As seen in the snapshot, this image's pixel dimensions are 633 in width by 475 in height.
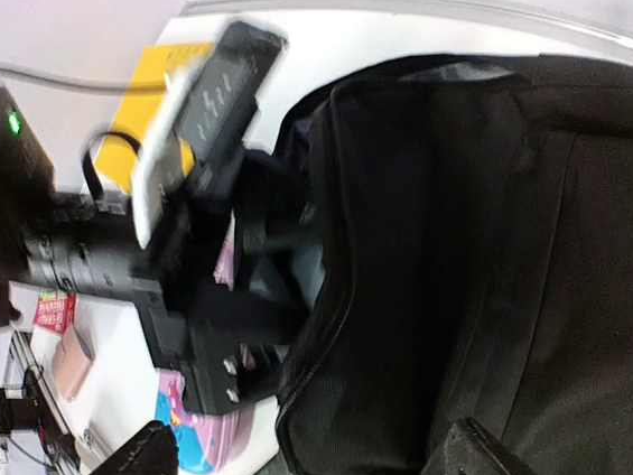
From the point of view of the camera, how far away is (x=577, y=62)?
0.177 m

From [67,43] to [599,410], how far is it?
2.600 feet

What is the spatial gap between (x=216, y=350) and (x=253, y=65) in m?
0.099

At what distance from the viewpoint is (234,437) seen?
0.324 m

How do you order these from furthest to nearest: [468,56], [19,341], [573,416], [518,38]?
[19,341]
[518,38]
[468,56]
[573,416]

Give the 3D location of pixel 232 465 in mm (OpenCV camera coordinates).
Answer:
(-81, 218, 320)

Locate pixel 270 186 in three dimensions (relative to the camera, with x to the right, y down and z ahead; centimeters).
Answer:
(-2.5, -2.8, 21.0)

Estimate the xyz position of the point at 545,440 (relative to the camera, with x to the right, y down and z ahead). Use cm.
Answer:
(11.8, 10.4, 15.6)

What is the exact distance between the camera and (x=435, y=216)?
0.793 feet

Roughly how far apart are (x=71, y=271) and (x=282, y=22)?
41.3 cm

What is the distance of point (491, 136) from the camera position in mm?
228

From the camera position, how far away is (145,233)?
0.147 metres

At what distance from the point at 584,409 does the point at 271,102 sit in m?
0.395

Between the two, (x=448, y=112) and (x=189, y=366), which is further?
(x=448, y=112)

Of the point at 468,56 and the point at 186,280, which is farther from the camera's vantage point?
the point at 468,56

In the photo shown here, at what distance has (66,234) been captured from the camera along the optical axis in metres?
0.152

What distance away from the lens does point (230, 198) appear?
175 millimetres

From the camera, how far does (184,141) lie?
0.133m

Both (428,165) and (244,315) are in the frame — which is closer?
(244,315)

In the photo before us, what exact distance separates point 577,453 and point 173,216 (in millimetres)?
225

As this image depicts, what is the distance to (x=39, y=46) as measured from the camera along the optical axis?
0.472 metres

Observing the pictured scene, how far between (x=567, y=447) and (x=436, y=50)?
33.1 cm

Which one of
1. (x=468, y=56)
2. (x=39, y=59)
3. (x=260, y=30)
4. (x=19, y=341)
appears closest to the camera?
(x=260, y=30)
